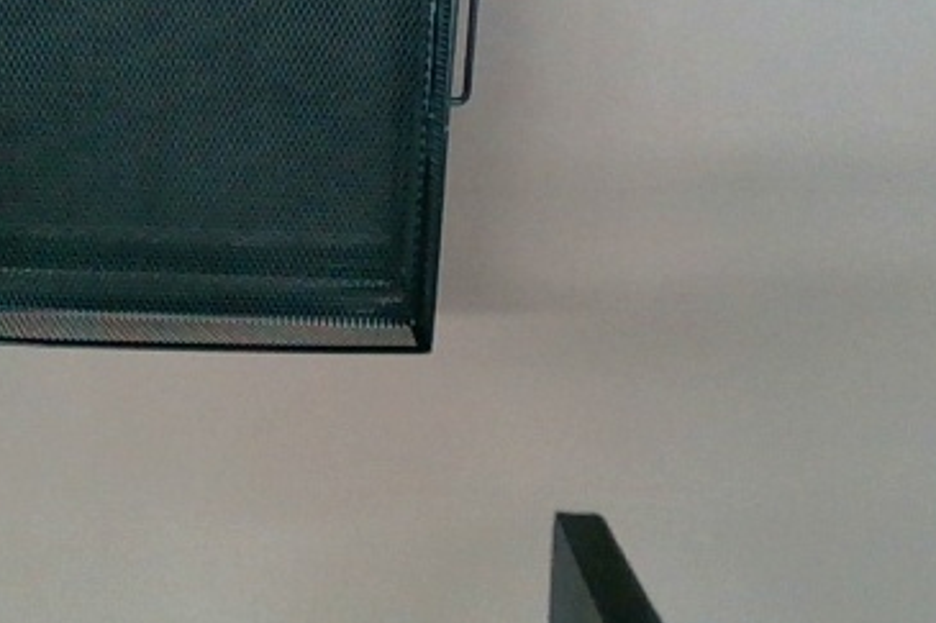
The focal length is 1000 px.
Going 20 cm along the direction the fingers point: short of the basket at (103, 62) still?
Yes.
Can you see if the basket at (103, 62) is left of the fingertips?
Yes.
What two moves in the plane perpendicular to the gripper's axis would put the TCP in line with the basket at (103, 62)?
10.8 cm left / 7.7 cm up.
